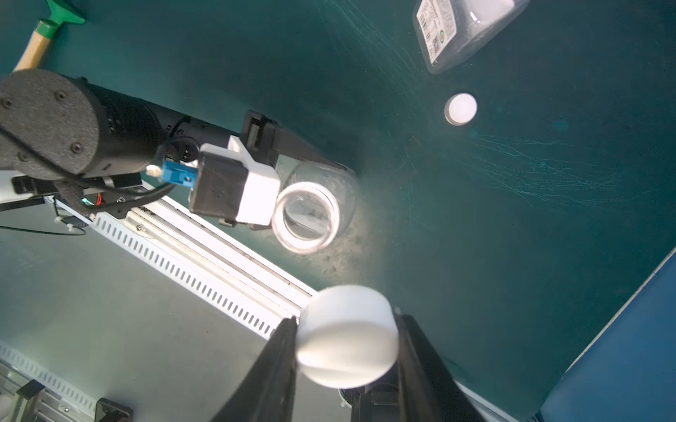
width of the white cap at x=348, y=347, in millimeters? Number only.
36
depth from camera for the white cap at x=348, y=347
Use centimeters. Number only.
8
